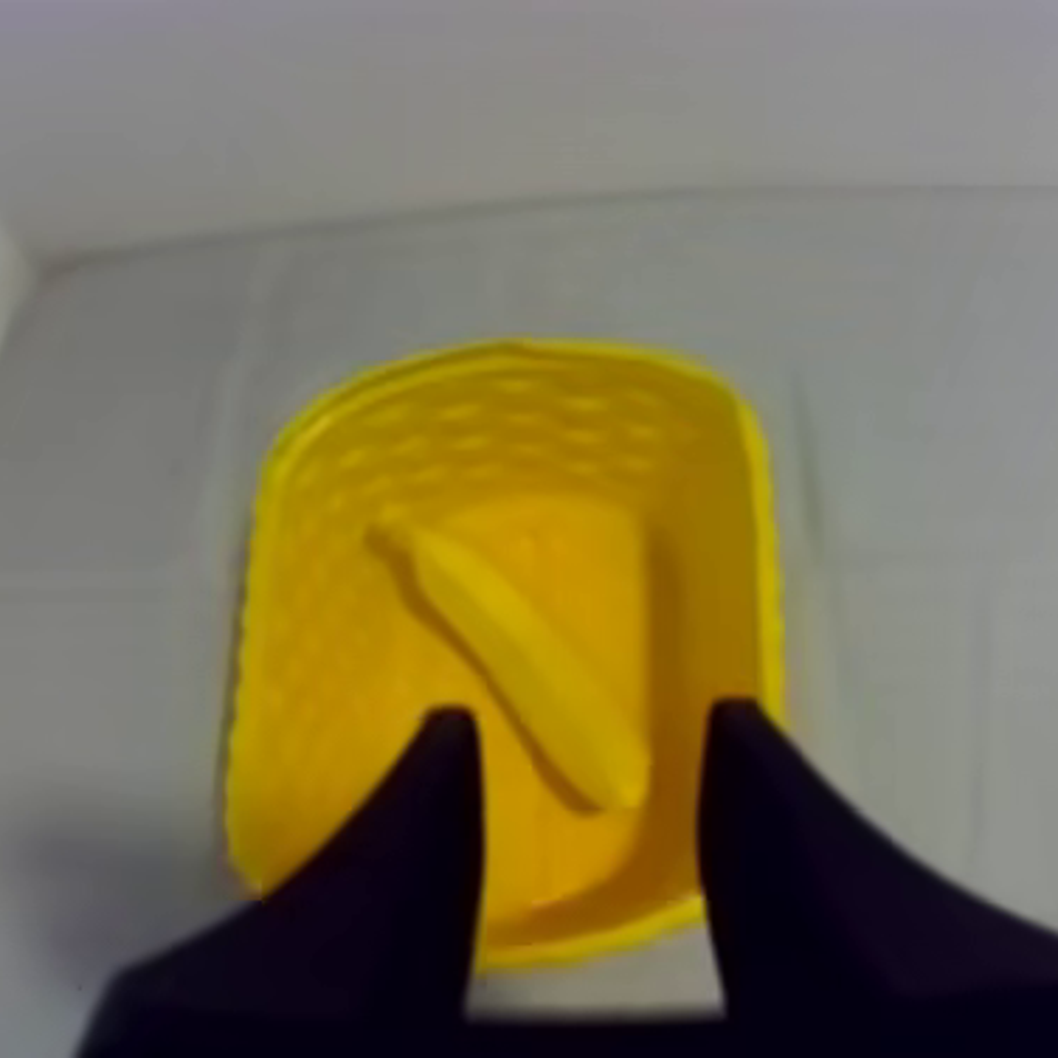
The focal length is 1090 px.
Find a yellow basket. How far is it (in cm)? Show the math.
Pixel: (265, 648)
Opposite edges: (236, 632), (783, 674)
Apparent size = sqrt((783 - 236)**2 + (674 - 632)**2) = 549 px
Real size ~ 19.3 cm
Distance from the camera = focal length * real size / apparent size = 1090 * 19.3 / 549 = 38.3 cm
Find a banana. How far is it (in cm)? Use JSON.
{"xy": [519, 654], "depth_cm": 46.6}
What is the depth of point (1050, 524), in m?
0.49
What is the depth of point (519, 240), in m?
0.59
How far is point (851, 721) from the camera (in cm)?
46.0
